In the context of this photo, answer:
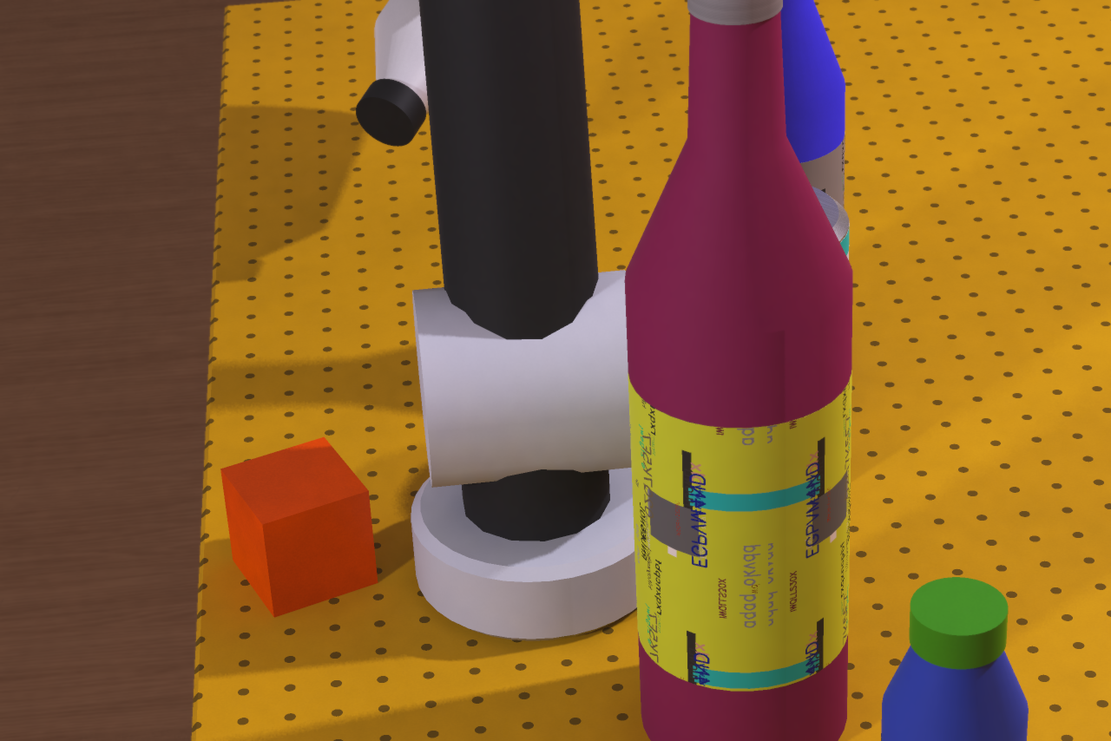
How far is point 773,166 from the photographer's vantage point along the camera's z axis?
863 mm

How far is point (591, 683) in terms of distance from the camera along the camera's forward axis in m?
1.02

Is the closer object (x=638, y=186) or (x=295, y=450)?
(x=295, y=450)

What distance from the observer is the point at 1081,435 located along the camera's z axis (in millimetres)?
1143

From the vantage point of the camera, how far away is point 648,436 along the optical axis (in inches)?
35.78

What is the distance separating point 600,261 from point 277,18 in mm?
348

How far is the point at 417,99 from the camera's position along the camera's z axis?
48.79 inches

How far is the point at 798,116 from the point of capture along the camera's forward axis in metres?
1.11

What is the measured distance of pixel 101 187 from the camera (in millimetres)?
3353

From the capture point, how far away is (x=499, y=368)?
0.99 m

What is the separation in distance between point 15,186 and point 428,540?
7.953 feet

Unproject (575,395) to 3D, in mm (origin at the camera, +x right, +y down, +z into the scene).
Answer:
(8, 9, 995)

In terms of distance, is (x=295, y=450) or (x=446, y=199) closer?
(x=446, y=199)

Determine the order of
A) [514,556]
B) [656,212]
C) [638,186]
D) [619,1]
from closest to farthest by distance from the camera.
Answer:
[656,212] < [514,556] < [638,186] < [619,1]

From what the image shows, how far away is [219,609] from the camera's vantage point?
1067 millimetres

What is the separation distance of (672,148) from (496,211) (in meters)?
0.42

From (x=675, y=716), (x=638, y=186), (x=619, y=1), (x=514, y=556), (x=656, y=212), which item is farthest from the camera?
(x=619, y=1)

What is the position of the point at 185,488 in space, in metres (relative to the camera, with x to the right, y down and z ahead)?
(-0.381, 0.121, 2.777)

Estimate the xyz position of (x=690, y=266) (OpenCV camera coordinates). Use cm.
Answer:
(4.3, -3.3, 86.9)

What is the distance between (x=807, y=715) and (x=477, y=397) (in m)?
0.17

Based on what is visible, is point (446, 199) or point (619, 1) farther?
point (619, 1)

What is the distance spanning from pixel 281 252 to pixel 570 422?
351 millimetres

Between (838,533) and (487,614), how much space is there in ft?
0.54
